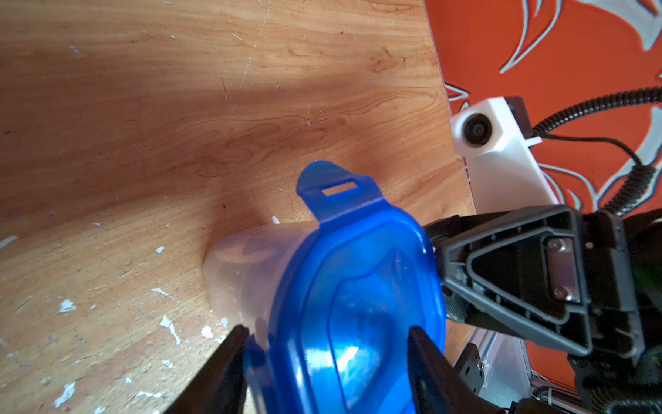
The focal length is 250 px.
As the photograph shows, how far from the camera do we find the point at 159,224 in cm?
17.2

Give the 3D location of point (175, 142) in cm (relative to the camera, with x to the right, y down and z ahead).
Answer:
(-11.3, -4.4, 18.0)

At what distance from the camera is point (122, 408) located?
0.156m

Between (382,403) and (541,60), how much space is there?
1.740 feet

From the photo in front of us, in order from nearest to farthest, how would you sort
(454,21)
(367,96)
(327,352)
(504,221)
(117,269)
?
(327,352)
(504,221)
(117,269)
(367,96)
(454,21)

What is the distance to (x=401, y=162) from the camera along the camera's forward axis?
1.119 ft

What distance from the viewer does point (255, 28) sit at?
222mm

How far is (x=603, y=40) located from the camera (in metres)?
0.344

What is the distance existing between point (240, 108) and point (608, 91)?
515 mm

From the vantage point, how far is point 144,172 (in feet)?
0.551

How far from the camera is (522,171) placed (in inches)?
6.68

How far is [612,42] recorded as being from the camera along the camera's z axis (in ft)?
1.110

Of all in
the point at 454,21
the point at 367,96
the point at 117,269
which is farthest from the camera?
the point at 454,21

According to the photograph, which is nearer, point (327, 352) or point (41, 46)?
point (327, 352)

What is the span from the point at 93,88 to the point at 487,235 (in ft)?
0.816

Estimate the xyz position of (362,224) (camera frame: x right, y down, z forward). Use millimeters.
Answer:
(13, 6, 101)

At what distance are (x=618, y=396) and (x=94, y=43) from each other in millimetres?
356

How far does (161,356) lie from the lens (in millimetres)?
169

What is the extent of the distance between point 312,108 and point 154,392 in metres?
0.247

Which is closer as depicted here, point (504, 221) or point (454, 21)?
point (504, 221)

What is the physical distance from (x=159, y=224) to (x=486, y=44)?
1.840ft

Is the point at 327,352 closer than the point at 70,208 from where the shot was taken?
Yes

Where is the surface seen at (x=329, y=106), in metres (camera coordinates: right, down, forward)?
(-0.001, -0.103, 0.269)
